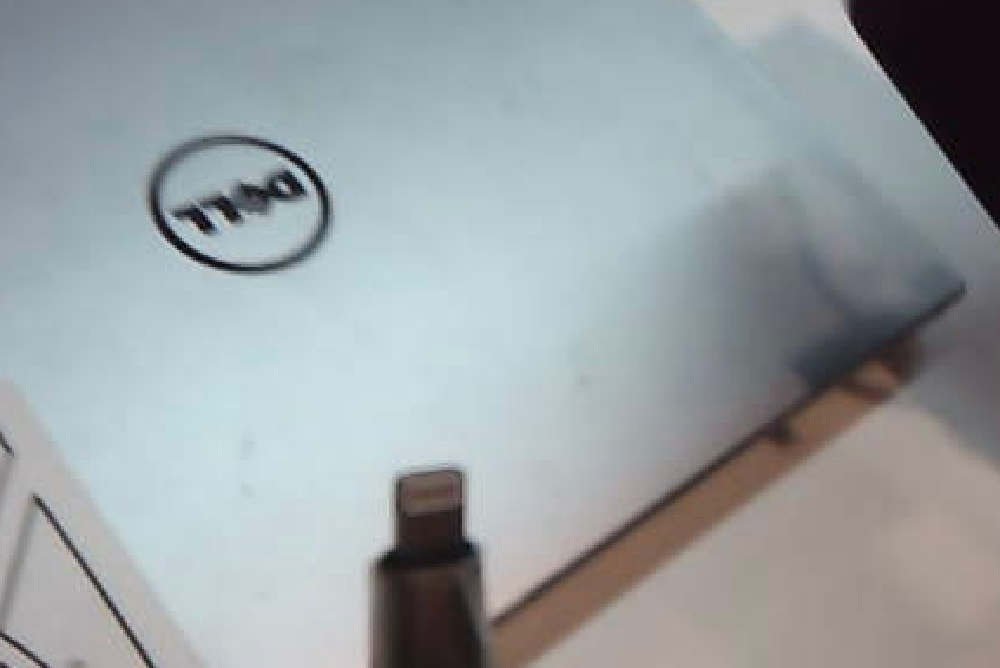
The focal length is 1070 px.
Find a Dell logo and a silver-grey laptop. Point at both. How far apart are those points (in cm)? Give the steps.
Dell logo: pixel (234, 199), depth ≈ 24.7 cm
Silver-grey laptop: pixel (307, 194), depth ≈ 25.4 cm
Difference across the image ≈ 1.6 cm
Depth difference = 25.4 - 24.7 = 0.7 cm
Total distance = sqrt(difference across the image^2 + depth difference^2) = sqrt(1.6^2 + 0.7^2) = 1.7 cm
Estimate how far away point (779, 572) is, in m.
0.261
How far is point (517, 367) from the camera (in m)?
0.246
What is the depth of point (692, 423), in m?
0.252
